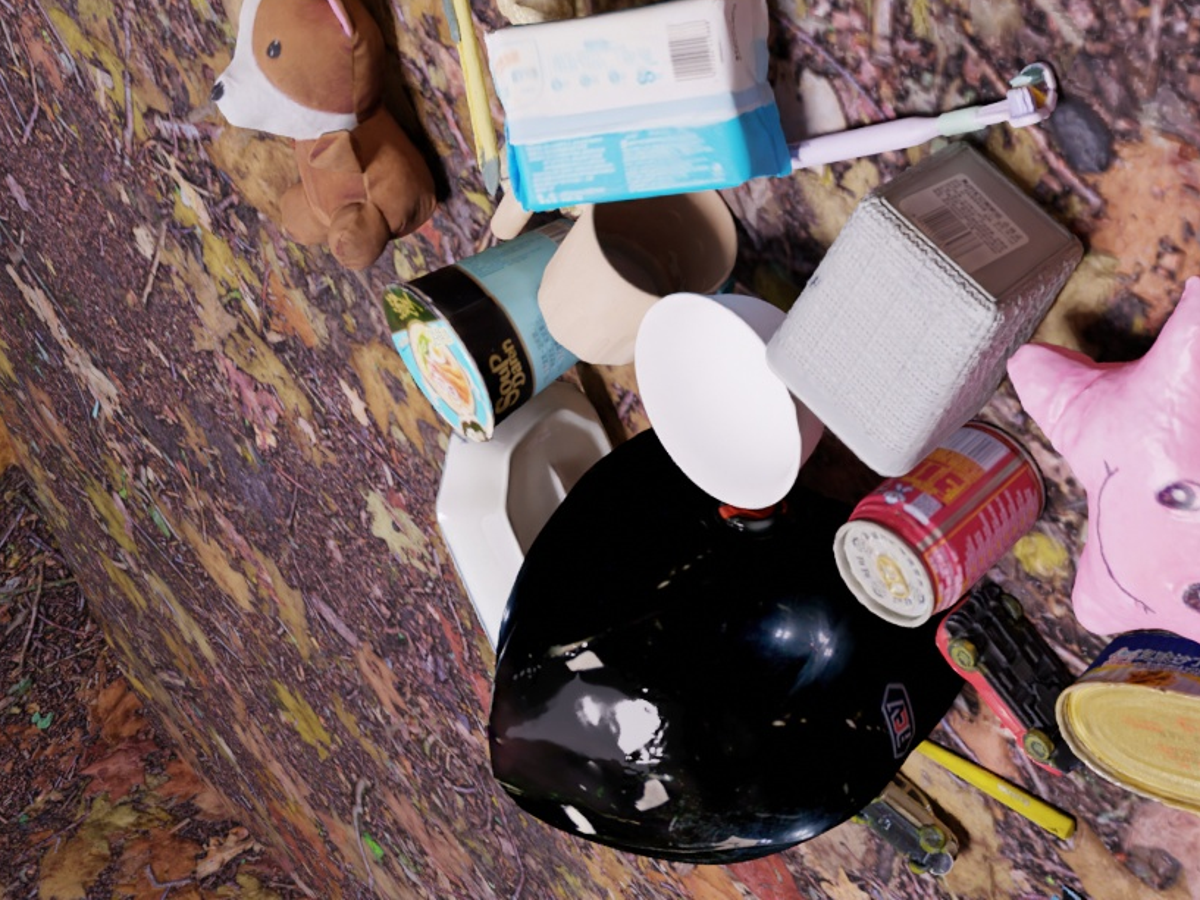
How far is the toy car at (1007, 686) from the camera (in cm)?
72.4
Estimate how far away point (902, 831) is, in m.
0.878
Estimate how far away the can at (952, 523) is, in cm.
66.6
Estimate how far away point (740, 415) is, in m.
0.669
